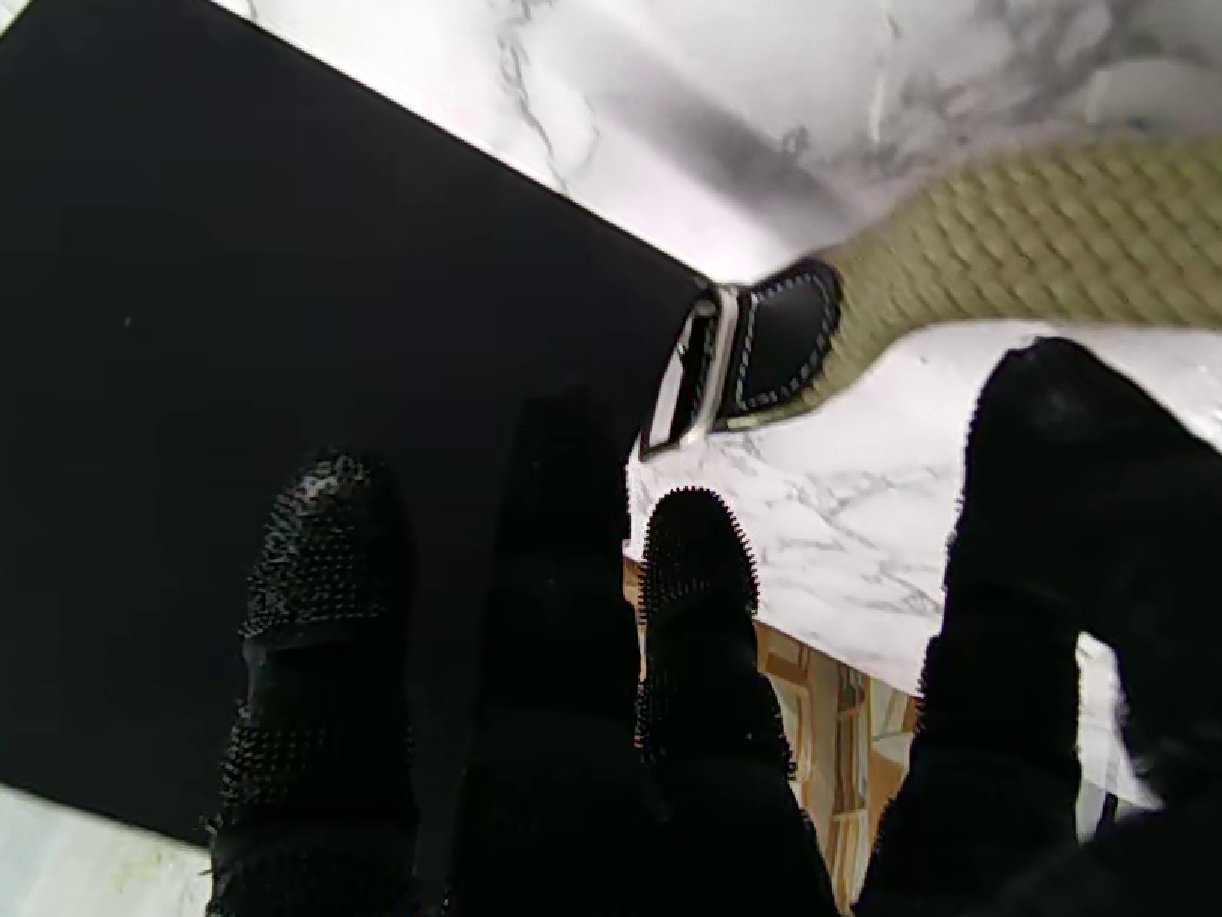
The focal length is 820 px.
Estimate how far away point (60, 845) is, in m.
0.463
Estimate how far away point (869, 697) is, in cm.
106.0
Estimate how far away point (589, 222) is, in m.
0.190
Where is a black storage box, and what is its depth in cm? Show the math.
Pixel: (149, 363)
Edges: (11, 785), (354, 83)
Apparent size = sqrt((354 - 11)^2 + (785 - 83)^2) = 781 px
Physical size: about 14.3 cm
Depth = focal length * physical size / apparent size = 820 * 14.3 / 781 = 15.0 cm
